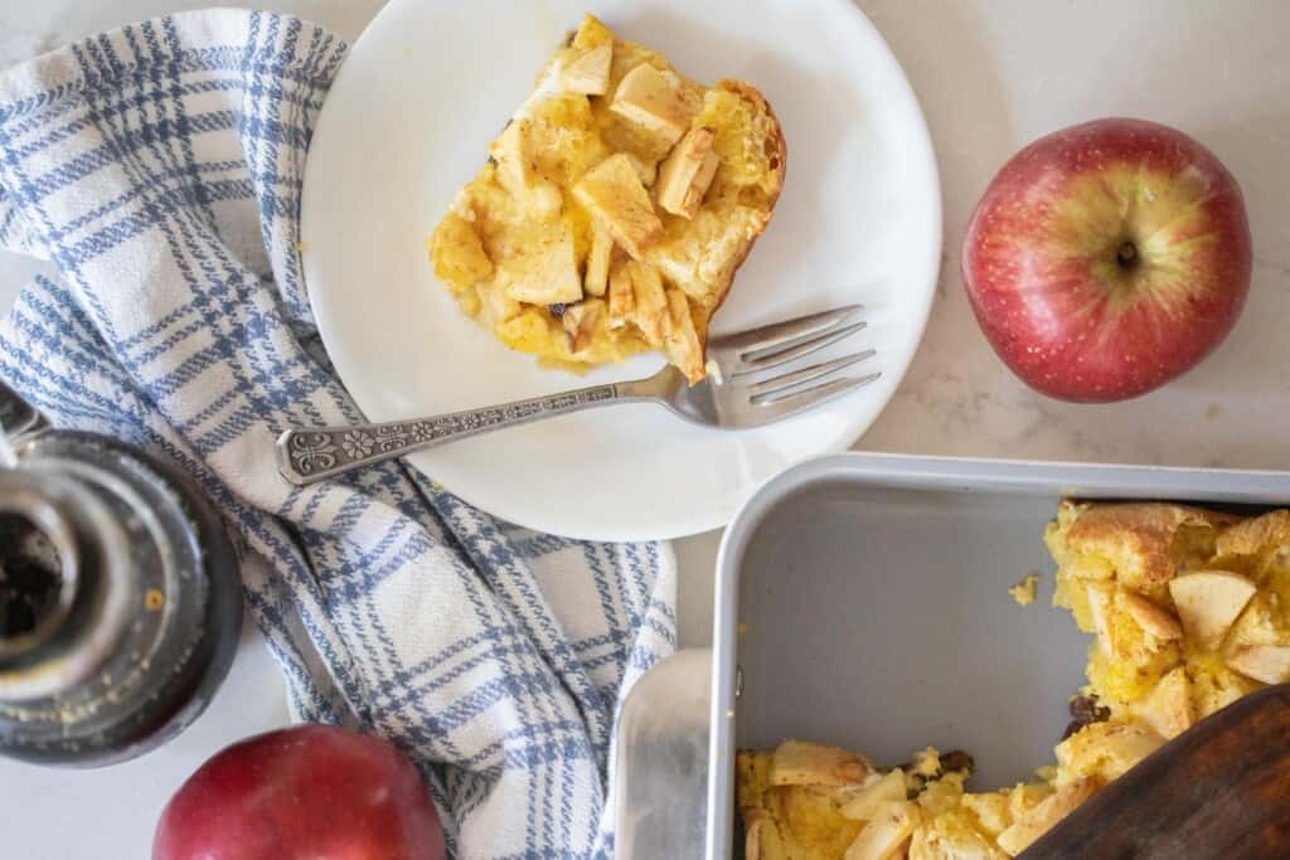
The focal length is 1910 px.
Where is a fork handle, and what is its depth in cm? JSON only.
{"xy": [422, 432], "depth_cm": 54.3}
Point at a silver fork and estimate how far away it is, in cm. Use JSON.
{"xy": [668, 387], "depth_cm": 56.2}
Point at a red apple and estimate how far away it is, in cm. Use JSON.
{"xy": [1107, 258], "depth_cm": 52.1}
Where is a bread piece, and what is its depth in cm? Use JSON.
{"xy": [612, 202], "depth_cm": 54.2}
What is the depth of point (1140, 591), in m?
0.524
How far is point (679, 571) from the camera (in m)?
0.576
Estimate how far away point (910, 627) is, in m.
0.556
